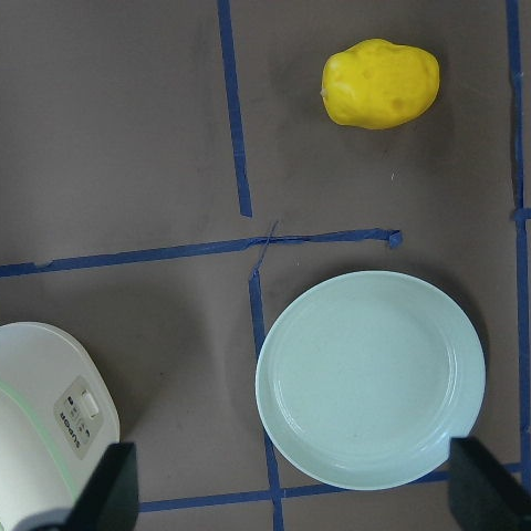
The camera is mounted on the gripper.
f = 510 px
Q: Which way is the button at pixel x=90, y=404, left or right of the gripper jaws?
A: left
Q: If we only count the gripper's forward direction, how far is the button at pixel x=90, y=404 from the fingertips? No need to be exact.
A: 9in
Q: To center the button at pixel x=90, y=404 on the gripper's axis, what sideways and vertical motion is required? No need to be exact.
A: left by 5in / down by 3in
